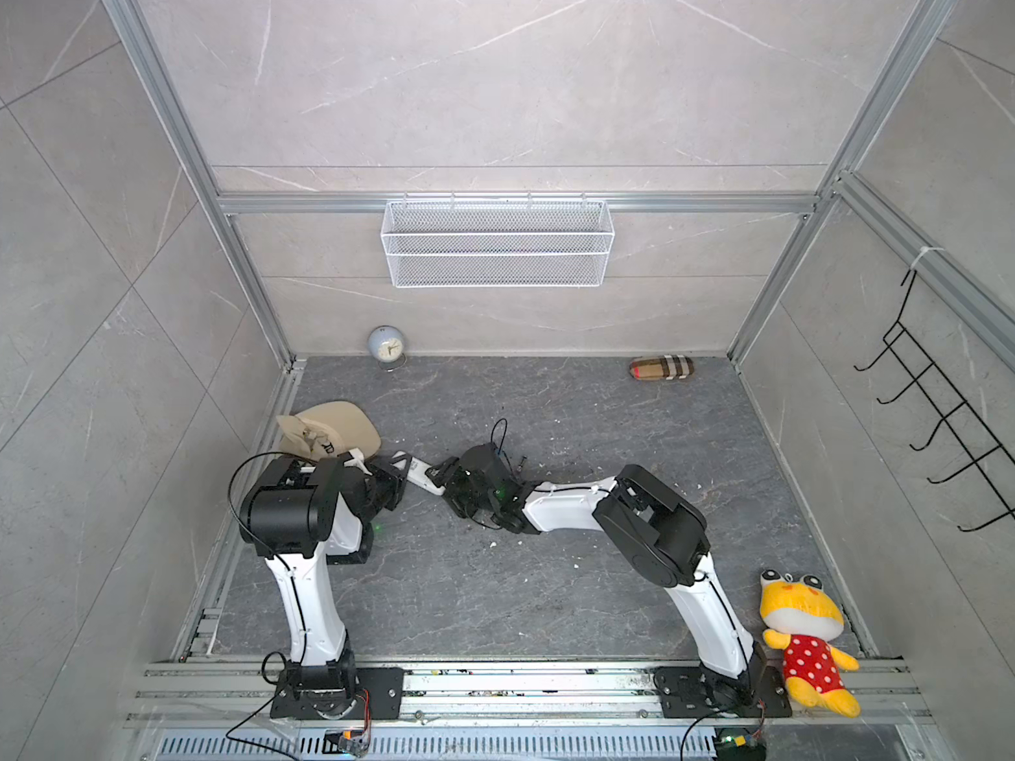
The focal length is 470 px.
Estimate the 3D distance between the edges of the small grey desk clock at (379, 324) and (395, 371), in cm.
12.5
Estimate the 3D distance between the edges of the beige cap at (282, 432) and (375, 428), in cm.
19.5
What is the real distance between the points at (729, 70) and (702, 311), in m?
0.519
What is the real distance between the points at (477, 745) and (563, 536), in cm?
36.7
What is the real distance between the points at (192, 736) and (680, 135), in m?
1.277
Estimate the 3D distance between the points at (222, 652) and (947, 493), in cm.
117.8
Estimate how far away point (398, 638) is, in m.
0.808
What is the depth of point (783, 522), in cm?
94.6
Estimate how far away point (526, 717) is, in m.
0.740
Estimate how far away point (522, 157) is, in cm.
87.8
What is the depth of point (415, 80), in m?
0.781
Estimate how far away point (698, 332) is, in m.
1.217
